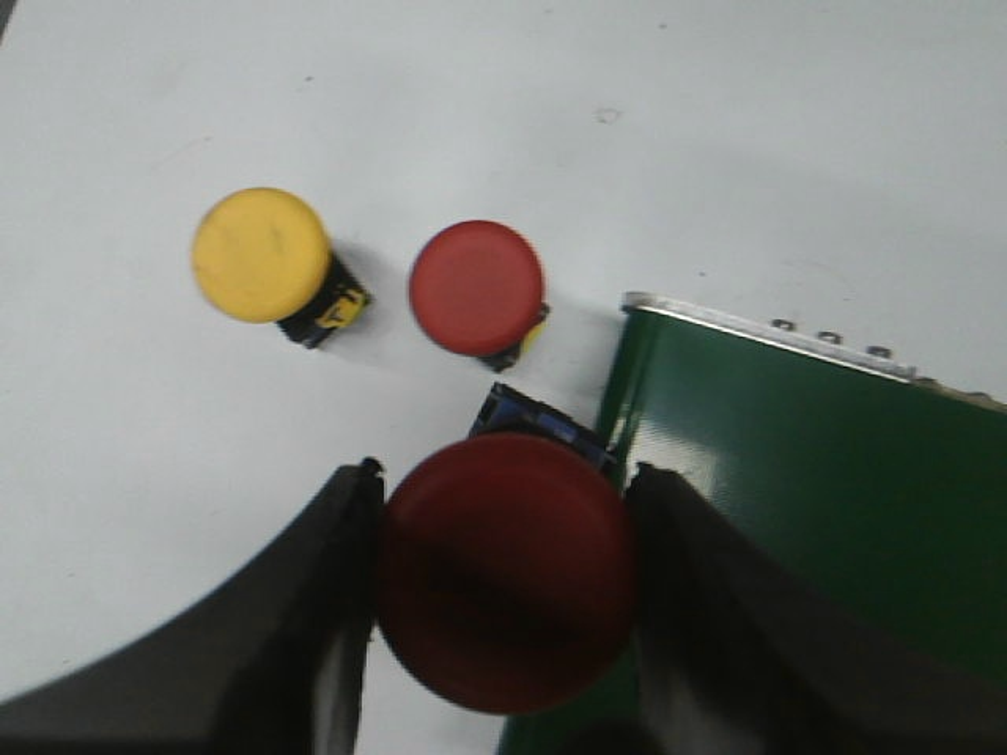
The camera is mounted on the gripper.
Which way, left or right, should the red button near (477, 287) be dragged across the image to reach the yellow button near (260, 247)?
left
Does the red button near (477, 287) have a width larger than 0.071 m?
no
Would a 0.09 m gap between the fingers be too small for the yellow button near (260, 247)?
no
